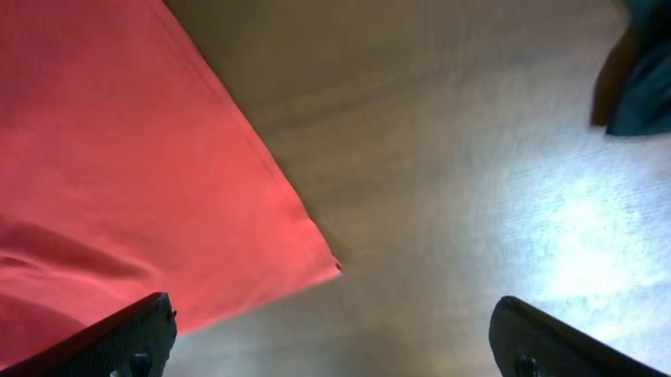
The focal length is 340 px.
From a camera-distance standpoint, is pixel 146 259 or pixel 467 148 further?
pixel 146 259

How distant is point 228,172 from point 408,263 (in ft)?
0.542

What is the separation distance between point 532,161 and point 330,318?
21.2 cm

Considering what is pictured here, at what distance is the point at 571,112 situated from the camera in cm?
22.7

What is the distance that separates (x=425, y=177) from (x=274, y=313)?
187 mm

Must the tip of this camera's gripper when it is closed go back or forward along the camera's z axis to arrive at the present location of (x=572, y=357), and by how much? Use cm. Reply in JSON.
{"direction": "back", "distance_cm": 3.1}

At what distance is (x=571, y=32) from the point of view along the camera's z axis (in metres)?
0.212

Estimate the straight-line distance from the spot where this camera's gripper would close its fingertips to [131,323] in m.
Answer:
0.049

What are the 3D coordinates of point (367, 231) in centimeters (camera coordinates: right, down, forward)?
(2.8, 3.6, 27.7)

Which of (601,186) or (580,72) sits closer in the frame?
(580,72)

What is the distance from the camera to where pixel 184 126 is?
26.6 centimetres

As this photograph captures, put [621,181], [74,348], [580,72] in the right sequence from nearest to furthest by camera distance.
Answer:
[74,348], [580,72], [621,181]

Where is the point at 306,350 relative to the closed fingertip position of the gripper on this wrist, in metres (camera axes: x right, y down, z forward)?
(-0.025, 0.123, 0.233)

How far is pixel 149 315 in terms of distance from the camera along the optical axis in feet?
0.270

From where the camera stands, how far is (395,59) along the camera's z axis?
23.0 cm

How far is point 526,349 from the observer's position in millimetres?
79

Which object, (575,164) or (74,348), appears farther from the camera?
(575,164)

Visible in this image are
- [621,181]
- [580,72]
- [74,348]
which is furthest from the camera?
[621,181]

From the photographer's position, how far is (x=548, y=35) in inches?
8.42

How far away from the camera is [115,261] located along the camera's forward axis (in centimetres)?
32.0

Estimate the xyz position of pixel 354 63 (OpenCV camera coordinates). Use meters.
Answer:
(0.015, -0.086, 0.234)

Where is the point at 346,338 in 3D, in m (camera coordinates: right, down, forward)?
(0.013, 0.142, 0.317)

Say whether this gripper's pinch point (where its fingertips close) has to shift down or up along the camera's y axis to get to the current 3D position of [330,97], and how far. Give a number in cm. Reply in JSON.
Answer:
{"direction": "up", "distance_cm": 9.9}

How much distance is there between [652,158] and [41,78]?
45.7 cm

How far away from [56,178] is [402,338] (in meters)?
0.341

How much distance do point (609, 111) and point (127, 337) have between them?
287 mm

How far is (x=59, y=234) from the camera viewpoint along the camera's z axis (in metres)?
0.317
